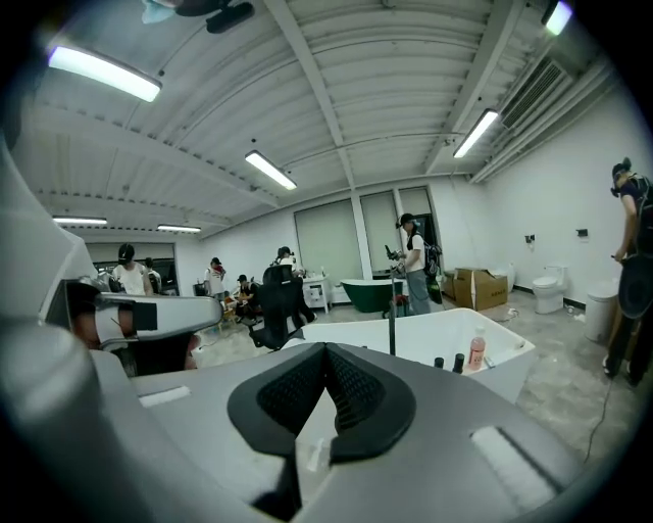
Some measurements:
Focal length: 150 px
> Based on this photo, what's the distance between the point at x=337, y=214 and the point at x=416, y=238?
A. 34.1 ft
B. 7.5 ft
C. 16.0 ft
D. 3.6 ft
B
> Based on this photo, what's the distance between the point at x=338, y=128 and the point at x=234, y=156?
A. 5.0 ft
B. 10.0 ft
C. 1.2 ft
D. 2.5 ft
A
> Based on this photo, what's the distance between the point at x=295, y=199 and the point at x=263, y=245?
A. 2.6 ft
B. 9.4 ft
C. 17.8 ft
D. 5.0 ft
D
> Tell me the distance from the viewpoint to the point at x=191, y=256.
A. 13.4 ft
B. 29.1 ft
A
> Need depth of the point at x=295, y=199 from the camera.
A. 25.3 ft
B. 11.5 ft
B
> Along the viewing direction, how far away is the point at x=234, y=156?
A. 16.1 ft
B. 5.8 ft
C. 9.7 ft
B
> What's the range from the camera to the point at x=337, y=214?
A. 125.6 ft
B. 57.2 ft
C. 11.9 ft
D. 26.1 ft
C
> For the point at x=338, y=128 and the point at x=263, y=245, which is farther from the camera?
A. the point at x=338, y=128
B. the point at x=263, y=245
B
